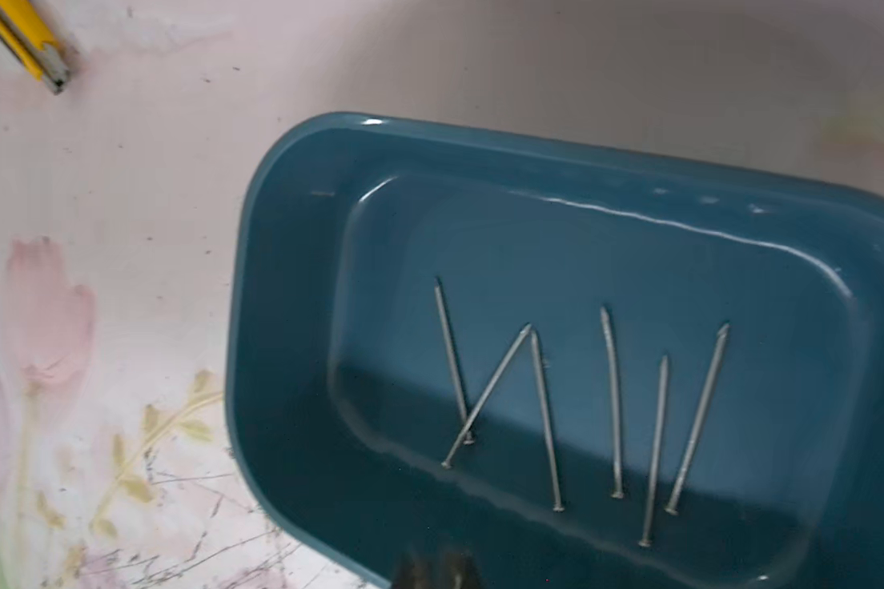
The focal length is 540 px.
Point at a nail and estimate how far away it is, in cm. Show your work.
Location: (722, 331)
Opposite edges: (670, 514), (727, 321)
Apparent size = sqrt((727 - 670)**2 + (514 - 321)**2) = 201 px
Physical size ~ 7.6 cm
Depth = focal length * physical size / apparent size = 540 * 7.6 / 201 = 20.4 cm
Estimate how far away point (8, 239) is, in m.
0.41
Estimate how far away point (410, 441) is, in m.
0.27
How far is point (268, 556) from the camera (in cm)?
32.7
